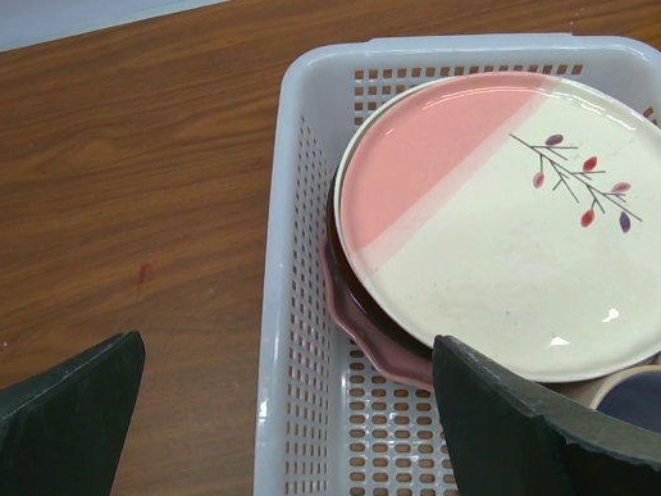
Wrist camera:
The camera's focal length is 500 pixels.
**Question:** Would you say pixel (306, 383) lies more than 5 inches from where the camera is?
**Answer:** Yes

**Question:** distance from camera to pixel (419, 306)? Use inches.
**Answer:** About 10.8 inches

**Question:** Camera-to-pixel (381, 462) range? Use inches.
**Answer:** About 13.4 inches

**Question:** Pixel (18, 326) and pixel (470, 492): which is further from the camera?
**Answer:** Pixel (18, 326)

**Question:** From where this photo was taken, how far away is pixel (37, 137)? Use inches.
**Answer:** About 18.6 inches

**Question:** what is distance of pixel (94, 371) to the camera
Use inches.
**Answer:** About 4.4 inches

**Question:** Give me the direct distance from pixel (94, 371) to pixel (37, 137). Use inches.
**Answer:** About 17.6 inches

